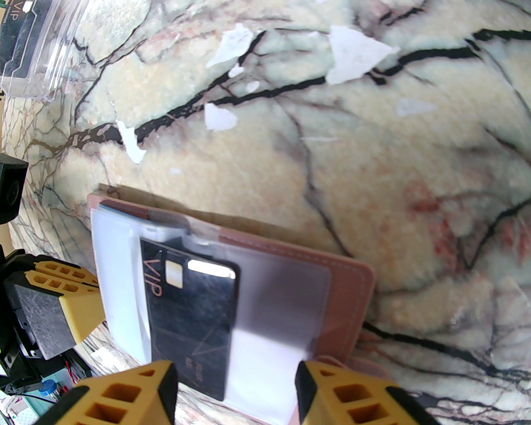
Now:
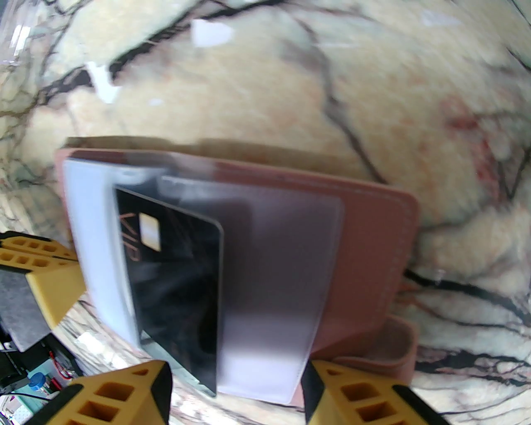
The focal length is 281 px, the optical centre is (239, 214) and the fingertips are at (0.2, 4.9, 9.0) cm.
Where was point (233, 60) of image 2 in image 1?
[236, 146]
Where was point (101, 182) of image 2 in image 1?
[128, 233]
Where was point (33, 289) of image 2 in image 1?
[64, 310]
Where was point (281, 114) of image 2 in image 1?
[272, 196]
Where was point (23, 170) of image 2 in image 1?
[56, 200]
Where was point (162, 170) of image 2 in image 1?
[181, 230]
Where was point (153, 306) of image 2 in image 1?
[169, 333]
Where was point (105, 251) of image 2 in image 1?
[128, 285]
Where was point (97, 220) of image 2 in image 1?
[123, 260]
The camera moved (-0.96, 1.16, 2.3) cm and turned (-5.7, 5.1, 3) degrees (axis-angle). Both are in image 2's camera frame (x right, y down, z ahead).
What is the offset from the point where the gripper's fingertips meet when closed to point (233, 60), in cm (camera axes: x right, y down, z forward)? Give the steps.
Same point in image 1: (236, 146)
Lens distortion: too large to triangulate
Estimated depth ≈ 7.4 cm
Right of the camera ≈ -0.2 cm
Down from the camera ≈ -4.6 cm
Offset = (right, down, depth) - fingertips = (-0.2, -4.6, 7.4) - (0.2, 4.9, 9.0) = (-0.4, -9.5, -1.6) cm
If I closed now, would that point be between the fingertips? no
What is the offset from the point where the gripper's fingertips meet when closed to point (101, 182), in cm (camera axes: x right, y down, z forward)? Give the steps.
Same point in image 1: (128, 233)
Lens distortion: too large to triangulate
Estimated depth ≈ 9.6 cm
Right of the camera ≈ -5.2 cm
Down from the camera ≈ -1.2 cm
Offset = (right, down, depth) - fingertips = (-5.2, -1.2, 9.6) - (0.2, 4.9, 9.0) = (-5.4, -6.1, 0.6) cm
If I closed now, would that point be between the fingertips? no
